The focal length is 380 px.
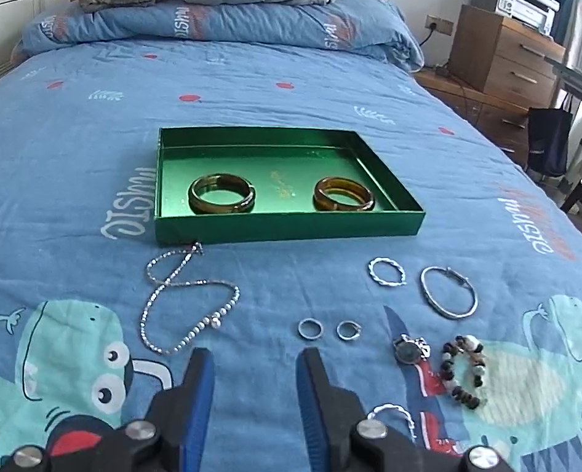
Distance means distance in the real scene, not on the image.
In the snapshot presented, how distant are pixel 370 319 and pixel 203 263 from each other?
163mm

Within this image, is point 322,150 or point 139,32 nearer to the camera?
point 322,150

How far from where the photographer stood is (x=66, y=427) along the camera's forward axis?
214mm

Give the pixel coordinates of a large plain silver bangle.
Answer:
[448,292]

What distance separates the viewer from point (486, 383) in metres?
0.296

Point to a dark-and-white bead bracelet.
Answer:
(464, 367)

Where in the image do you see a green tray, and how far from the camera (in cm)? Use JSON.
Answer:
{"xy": [287, 223], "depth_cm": 38.1}

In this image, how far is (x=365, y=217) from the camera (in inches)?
15.90

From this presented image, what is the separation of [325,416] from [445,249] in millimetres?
393

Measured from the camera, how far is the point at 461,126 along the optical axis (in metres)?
0.900

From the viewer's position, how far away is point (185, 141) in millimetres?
518

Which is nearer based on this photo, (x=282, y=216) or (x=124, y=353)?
(x=124, y=353)

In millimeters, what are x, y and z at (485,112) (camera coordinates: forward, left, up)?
(1670, -997, 633)

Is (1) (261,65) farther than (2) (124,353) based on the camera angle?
Yes

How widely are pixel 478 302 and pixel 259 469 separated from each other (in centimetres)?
28.5

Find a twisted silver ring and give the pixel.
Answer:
[386,271]

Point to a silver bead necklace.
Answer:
(188, 300)

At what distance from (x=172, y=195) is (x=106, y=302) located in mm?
165

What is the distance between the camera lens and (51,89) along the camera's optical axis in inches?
28.13

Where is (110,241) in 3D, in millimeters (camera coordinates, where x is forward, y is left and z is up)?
(353, 182, -4)

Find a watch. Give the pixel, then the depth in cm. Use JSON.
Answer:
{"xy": [408, 351], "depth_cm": 29.9}

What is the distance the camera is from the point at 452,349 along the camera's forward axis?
1.011 feet

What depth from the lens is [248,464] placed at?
22.2cm
